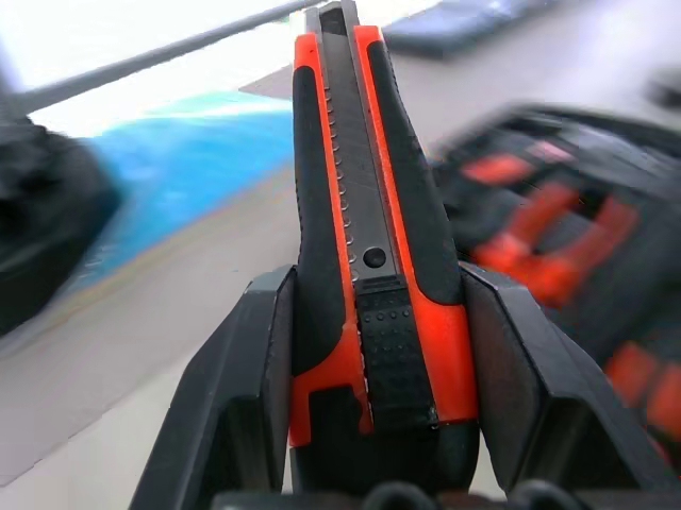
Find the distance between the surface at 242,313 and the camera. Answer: 0.073m.
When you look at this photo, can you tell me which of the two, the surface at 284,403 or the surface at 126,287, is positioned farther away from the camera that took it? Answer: The surface at 126,287.
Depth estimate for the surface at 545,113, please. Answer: 0.365m.
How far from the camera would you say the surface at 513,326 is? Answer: 0.069m.
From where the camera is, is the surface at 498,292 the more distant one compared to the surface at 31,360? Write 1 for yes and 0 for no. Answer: 0
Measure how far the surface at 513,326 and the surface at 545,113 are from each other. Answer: 0.361m.
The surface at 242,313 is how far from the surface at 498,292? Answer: 0.046m.
